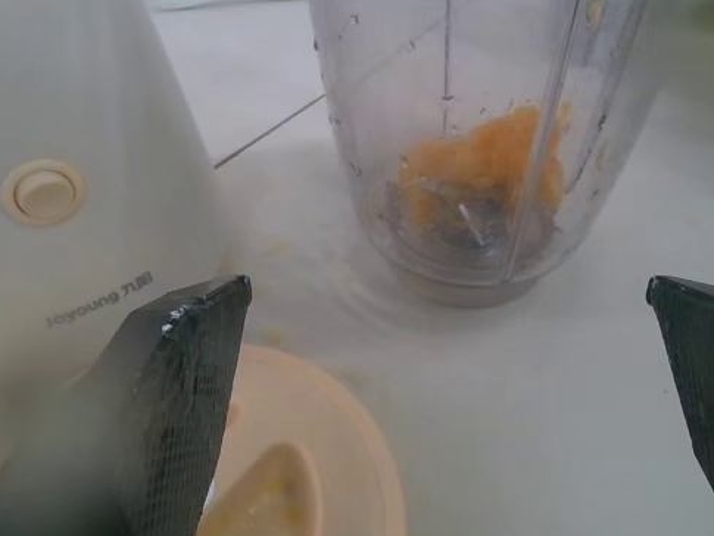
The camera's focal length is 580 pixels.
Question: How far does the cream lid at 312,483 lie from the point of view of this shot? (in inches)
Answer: The cream lid at 312,483 lies at roughly 6.6 in from the camera.

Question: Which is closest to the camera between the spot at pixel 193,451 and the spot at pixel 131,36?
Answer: Comparing how far the spot at pixel 193,451 and the spot at pixel 131,36 are from the camera, the nearer is the spot at pixel 193,451.

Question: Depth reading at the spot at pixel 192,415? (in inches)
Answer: Measured from the camera, the spot at pixel 192,415 is 2.9 in away.

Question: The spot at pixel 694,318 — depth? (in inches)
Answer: The depth at the spot at pixel 694,318 is 3.3 in.

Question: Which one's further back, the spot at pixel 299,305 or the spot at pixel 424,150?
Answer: Between the spot at pixel 299,305 and the spot at pixel 424,150, the greater distance from the camera belongs to the spot at pixel 299,305.

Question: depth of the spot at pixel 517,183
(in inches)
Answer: The distance from the camera to the spot at pixel 517,183 comes out to 7.9 in.

